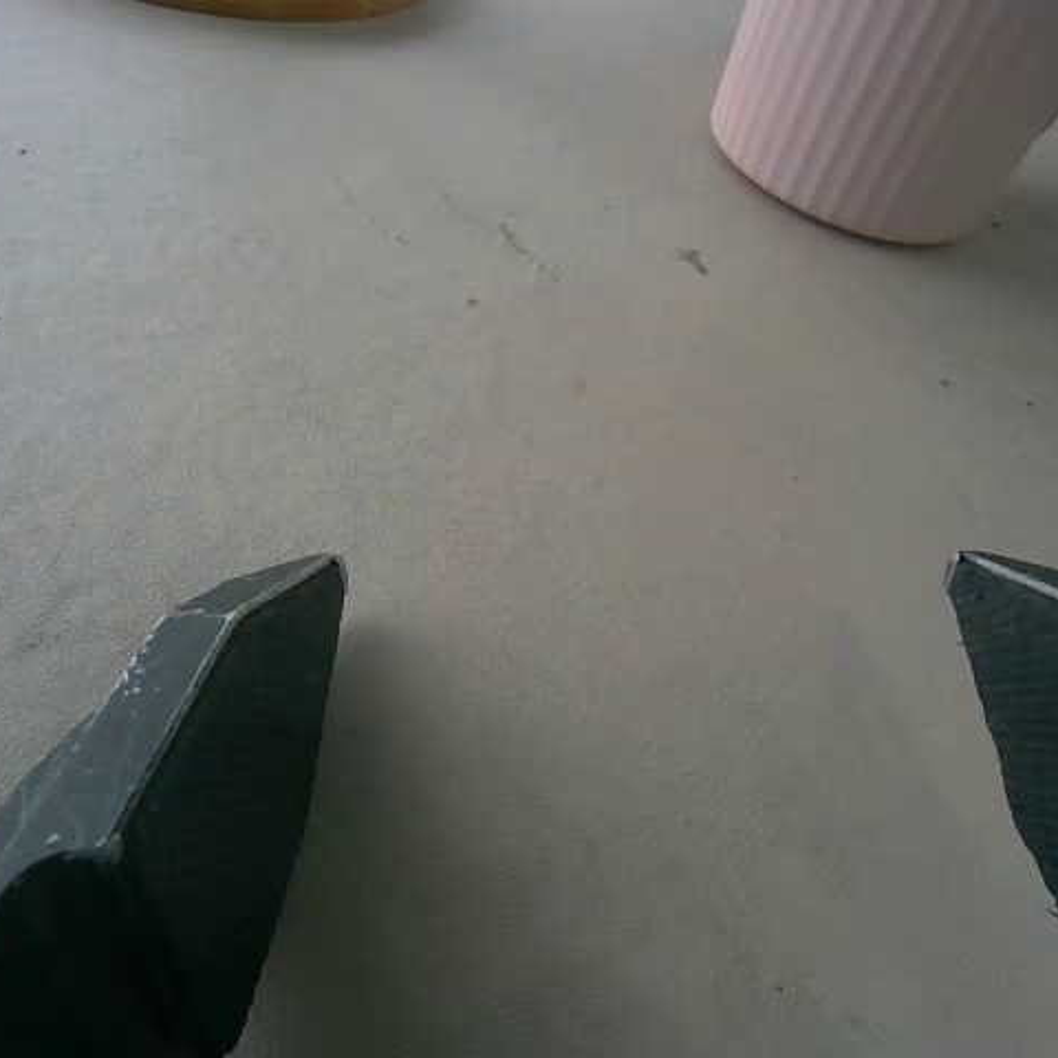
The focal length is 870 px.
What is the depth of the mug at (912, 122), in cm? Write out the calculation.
True span ≈ 7.8 cm
Opposite edges: (710, 122), (1052, 122)
Span in the image = 1052 - 710 = 342 px
Depth = focal length * true span / span in the image = 870 * 7.8 / 342 = 19.8 cm
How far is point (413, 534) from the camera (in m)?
0.12
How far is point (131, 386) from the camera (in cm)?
12.3
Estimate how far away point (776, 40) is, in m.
0.19
